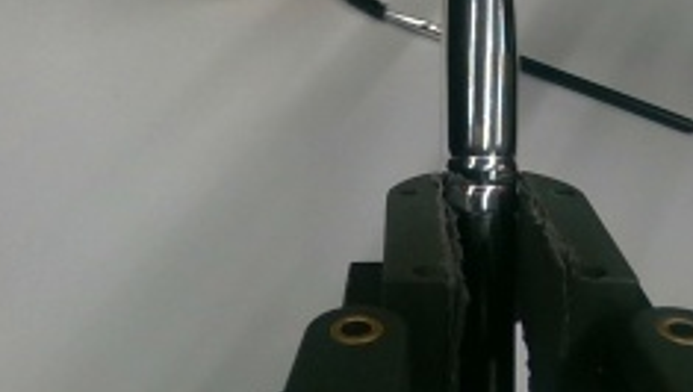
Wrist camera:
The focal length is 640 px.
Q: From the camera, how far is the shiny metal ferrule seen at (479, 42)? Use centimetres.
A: 9.5 centimetres.
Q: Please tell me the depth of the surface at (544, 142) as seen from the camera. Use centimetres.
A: Looks like 25.3 centimetres.
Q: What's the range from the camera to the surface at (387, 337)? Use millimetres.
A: The camera is 69 millimetres from the surface at (387, 337).
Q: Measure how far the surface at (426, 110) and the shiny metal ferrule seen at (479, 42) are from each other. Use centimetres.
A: Best guess: 16.8 centimetres.
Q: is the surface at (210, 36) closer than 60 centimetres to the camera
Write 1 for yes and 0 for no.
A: 1
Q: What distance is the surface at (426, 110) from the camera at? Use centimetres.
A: Roughly 26.3 centimetres.
